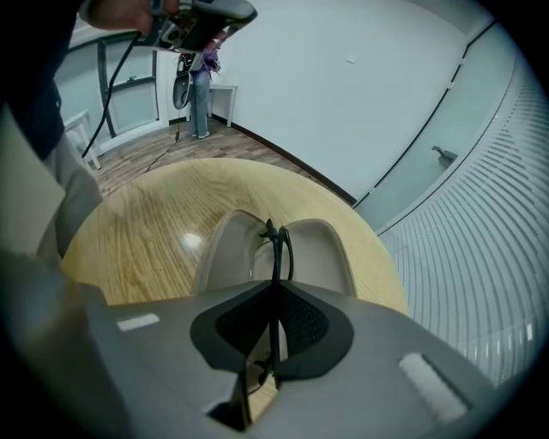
The distance from the camera to pixel (345, 121) is 1053 mm.
Straight-line distance, pixel (309, 130) to pixel (345, 121): 427 mm.
Pixel (309, 130) has a depth from the camera of 1338 mm.
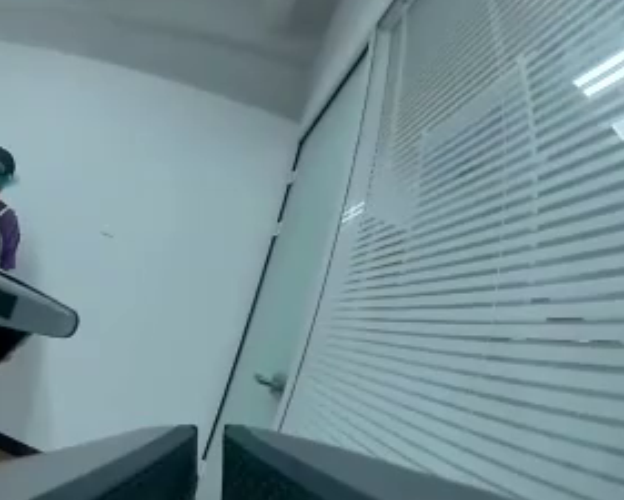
The distance from the camera to pixel (312, 376) is 824 mm.
Straight-line distance, pixel (320, 421) to pixel (316, 321): 279 mm.
Pixel (391, 110) has a depth from the camera of 952 mm.
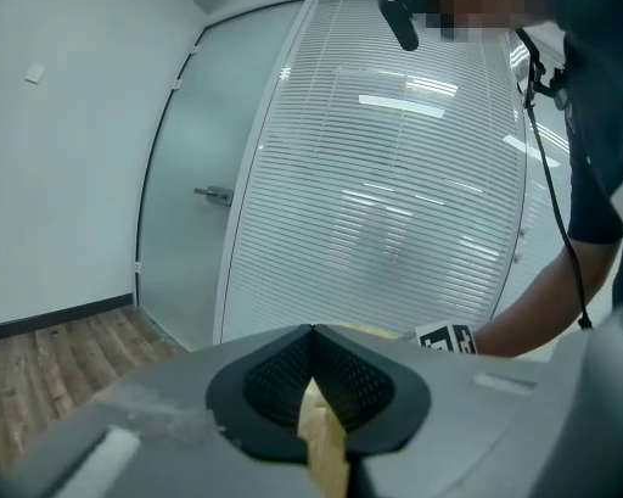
The distance from the camera to pixel (223, 322) is 830 mm.
Straight-line distance, pixel (330, 174) to pixel (375, 207): 205 mm.
Pixel (330, 174) has a depth from the camera of 644 mm.
